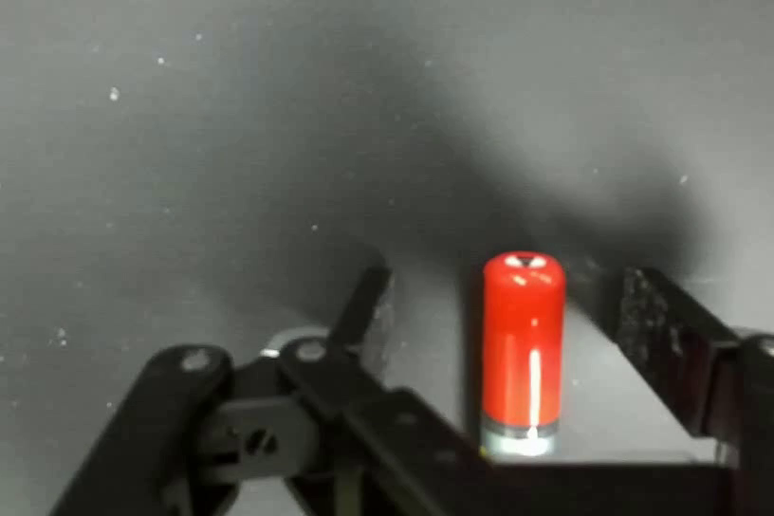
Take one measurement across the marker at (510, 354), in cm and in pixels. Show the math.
True size ≈ 1.8 cm
Edge pixels: (482, 354), (562, 355)
Size in the image = √((562 − 482)² + (355 − 354)²) = 80 px
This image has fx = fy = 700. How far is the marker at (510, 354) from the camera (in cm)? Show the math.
Depth = focal length × true size / size in the image = 700 × 1.8 / 80 = 15.8 cm
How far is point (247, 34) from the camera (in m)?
0.15
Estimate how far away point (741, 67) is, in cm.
16.0
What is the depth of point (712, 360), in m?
0.13
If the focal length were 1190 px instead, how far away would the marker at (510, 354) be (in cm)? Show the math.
Depth = focal length × true size / size in the image = 1190 × 1.8 / 80 = 26.8 cm
